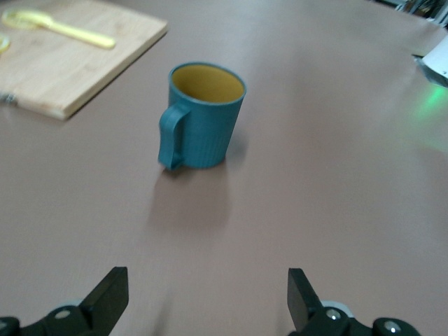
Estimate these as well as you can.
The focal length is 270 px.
**Question:** How long does the cup @ (207, 92) measure from end to end?
[1] 0.065 meters
[2] 0.117 meters
[3] 0.036 meters
**Answer:** 2

**Question:** distance from the cup @ (207, 92) to the handle @ (170, 157)?
[1] 0.044 meters
[2] 0.094 meters
[3] 0.202 meters
[4] 0.021 meters
**Answer:** 2

